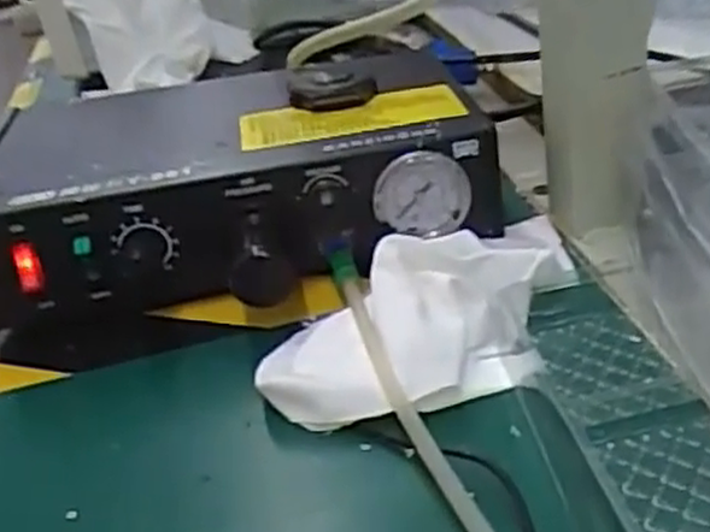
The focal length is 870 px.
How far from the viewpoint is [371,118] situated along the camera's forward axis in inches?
16.99

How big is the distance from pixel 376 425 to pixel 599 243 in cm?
15.2

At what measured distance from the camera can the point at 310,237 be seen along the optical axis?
0.391 metres

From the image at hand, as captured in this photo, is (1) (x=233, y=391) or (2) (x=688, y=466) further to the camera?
(1) (x=233, y=391)

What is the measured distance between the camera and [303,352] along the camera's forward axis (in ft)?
1.189

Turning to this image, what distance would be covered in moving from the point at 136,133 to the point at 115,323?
0.613 ft

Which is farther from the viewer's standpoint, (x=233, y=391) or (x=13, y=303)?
(x=13, y=303)

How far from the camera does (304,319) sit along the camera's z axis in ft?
1.270

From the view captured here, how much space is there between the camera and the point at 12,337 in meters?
0.412

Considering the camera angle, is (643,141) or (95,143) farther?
(95,143)

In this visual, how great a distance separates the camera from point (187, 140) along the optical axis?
557mm

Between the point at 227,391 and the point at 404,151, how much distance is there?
13.0 centimetres

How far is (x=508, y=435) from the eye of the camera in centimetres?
31.0

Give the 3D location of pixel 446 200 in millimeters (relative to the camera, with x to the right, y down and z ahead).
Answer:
(43, -31, 410)

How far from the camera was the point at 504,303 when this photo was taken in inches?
13.76

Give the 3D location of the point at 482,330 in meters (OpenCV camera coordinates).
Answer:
(0.051, 0.026, 0.346)

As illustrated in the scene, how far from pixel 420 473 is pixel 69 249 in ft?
0.613

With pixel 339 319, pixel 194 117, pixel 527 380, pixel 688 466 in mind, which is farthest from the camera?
pixel 194 117

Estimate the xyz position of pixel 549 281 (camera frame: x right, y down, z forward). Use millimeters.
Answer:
(83, 7, 368)

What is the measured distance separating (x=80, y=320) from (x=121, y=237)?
0.046 metres

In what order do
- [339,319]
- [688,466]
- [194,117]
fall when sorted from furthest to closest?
[194,117]
[339,319]
[688,466]

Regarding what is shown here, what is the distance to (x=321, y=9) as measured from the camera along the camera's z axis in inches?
23.39

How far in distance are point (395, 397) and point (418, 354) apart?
0.059 ft
